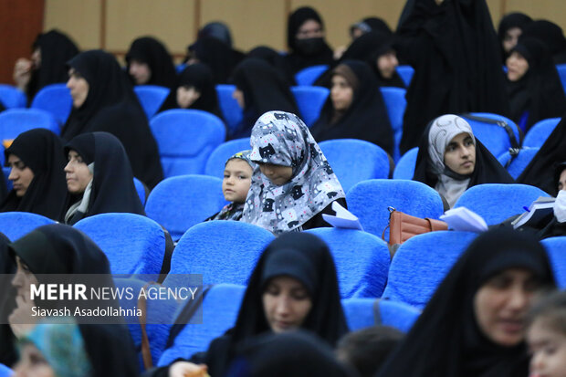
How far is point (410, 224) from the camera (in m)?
7.414
